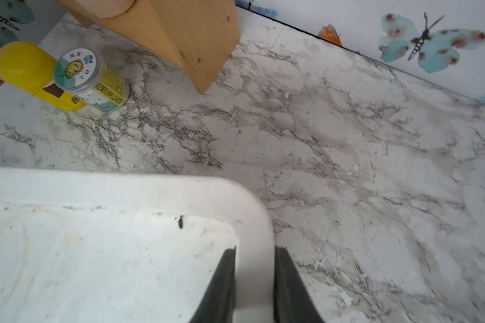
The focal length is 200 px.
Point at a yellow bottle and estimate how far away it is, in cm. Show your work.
Position in the image: (24, 65)
Endpoints: (32, 94), (52, 56)
Apparent size = √((52 - 32)² + (94 - 56)²) = 43 px
Physical size ≈ 6.7 cm
Distance from the camera = focal length × physical size / apparent size = 200 × 6.7 / 43 = 31.2 cm
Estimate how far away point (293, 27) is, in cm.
46.2
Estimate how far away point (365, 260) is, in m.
0.312
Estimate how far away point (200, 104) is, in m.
0.403
